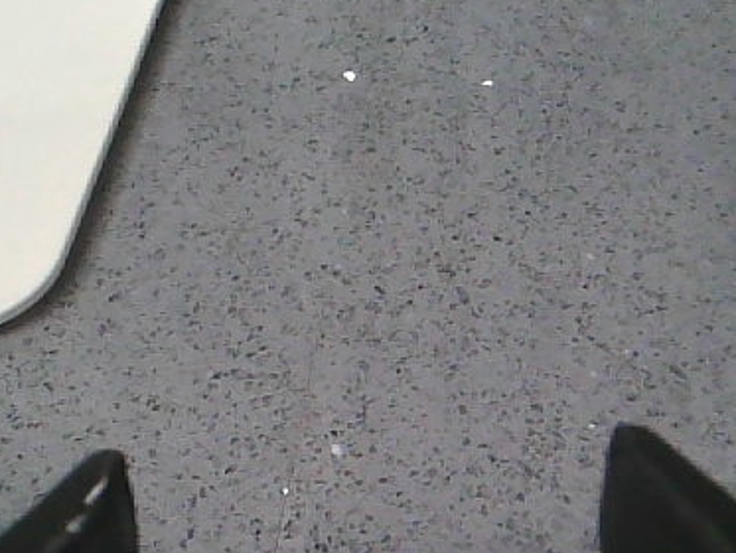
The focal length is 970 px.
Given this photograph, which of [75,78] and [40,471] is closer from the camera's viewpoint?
[40,471]

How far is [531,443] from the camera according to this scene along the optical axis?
31.0 cm

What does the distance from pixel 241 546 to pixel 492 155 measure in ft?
0.573

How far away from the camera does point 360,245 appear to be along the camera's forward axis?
352 millimetres

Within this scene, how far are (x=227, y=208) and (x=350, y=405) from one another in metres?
0.094

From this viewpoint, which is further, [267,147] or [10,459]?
[267,147]

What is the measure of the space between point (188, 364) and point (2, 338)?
65 millimetres

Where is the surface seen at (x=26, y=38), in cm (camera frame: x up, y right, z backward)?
(10.1, -14.5, -41.1)

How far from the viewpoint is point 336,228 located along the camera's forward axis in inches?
14.04

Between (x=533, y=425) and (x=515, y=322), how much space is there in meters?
0.038

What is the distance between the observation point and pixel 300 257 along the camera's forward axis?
0.350 metres

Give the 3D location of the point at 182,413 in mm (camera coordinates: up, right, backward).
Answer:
(-44, -60, -316)

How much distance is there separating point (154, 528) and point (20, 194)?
143 mm

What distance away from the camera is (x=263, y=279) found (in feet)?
1.130

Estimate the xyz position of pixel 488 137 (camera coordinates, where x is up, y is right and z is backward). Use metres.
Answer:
(0.055, 0.047, -0.381)

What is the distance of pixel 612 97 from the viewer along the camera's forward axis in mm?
392

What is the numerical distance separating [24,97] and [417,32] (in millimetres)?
165

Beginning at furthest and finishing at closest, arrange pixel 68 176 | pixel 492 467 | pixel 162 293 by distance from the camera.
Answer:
pixel 68 176, pixel 162 293, pixel 492 467

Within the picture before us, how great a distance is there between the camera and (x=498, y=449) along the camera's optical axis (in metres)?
0.309

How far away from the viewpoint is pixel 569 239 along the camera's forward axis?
35.3 cm

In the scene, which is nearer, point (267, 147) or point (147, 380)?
point (147, 380)

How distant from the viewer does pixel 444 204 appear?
1.190 feet

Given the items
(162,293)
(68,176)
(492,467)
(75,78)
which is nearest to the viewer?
(492,467)
